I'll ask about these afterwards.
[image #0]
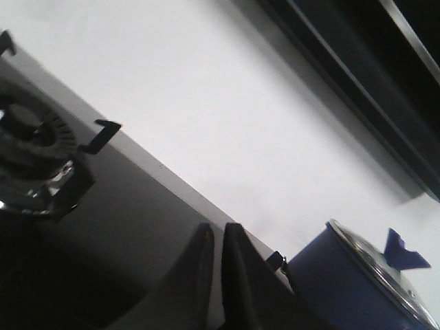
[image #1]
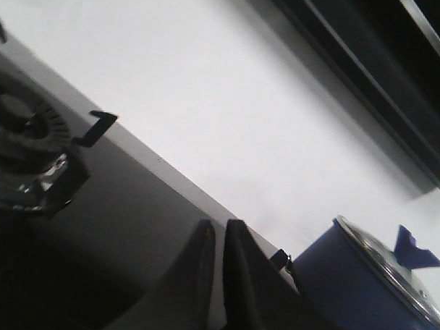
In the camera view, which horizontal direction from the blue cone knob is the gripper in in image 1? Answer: left
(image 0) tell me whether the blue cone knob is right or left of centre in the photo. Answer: right
